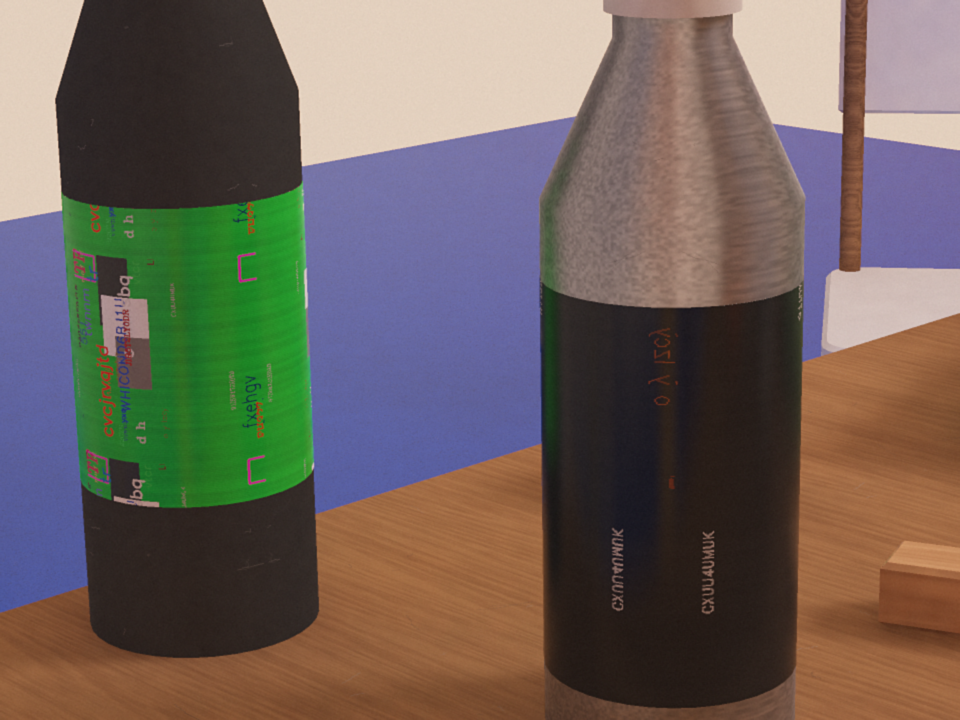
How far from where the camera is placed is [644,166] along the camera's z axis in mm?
485

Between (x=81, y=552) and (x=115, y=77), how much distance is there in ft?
9.51

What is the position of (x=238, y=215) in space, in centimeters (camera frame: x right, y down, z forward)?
(-5.8, -3.5, 55.6)

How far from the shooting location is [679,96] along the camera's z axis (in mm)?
486

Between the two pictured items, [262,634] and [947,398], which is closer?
[262,634]

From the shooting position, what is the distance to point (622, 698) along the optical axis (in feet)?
1.68

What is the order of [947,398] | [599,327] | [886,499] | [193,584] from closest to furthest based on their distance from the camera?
1. [599,327]
2. [193,584]
3. [886,499]
4. [947,398]

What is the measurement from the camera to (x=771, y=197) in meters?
0.49

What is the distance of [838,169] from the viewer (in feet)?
19.97

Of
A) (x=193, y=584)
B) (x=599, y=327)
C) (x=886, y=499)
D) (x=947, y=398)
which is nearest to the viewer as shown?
(x=599, y=327)

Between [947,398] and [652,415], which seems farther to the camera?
[947,398]

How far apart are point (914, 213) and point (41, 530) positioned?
8.994 ft

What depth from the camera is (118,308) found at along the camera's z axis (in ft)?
1.84

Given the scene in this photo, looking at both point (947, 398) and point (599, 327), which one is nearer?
point (599, 327)

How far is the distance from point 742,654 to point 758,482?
0.04 meters

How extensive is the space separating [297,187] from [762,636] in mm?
161

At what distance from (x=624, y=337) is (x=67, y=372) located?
12.832ft

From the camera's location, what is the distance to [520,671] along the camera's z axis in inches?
22.44

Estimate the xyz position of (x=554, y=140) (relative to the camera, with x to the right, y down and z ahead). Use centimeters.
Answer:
(21.2, -62.3, 657.5)

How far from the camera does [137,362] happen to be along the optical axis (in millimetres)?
562

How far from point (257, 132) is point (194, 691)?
136mm

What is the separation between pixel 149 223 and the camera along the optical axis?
55.2cm

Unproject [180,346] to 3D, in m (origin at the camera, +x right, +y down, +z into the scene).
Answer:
(-0.072, -0.003, 0.560)
